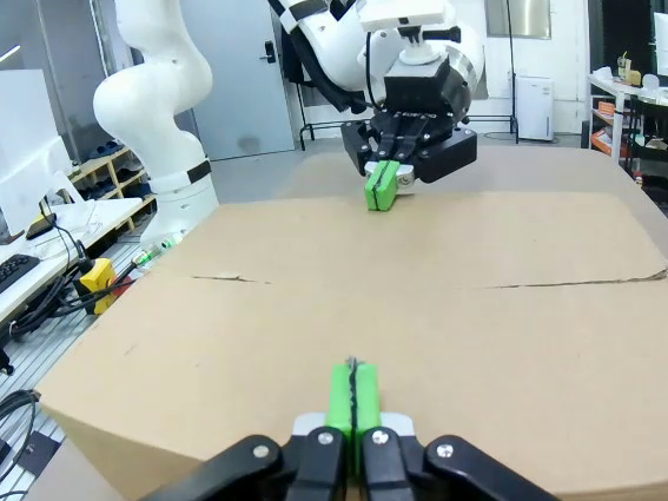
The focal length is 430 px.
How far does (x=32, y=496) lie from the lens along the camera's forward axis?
223mm

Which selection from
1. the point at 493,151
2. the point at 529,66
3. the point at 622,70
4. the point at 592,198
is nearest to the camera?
the point at 592,198

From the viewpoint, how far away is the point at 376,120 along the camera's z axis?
379 mm

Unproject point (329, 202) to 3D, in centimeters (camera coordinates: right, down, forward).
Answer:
(-0.4, -4.0, 34.4)

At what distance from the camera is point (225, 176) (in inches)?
146.49

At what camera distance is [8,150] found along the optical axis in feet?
2.394

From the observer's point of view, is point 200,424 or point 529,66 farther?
point 529,66

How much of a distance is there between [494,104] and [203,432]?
13.073 feet

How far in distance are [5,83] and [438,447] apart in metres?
1.124

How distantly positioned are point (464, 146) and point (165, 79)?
491mm

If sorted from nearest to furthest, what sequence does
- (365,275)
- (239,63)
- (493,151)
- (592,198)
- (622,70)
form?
(365,275)
(592,198)
(493,151)
(622,70)
(239,63)

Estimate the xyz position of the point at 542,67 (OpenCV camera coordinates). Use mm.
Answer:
(1898, -1687, 3270)

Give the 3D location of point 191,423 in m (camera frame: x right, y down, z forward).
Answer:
(-0.059, 0.071, 0.157)

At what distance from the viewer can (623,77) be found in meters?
2.333

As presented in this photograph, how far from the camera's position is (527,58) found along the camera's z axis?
10.705 ft

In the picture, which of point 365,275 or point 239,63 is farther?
point 239,63

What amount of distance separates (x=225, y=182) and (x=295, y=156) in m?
0.709

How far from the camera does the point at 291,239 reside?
29.3 cm

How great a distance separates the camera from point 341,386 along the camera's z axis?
5.12 inches

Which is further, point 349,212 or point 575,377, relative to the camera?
point 349,212

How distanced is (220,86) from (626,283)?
4.182 meters

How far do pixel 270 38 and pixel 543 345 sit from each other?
12.953ft

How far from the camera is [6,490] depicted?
0.360 metres
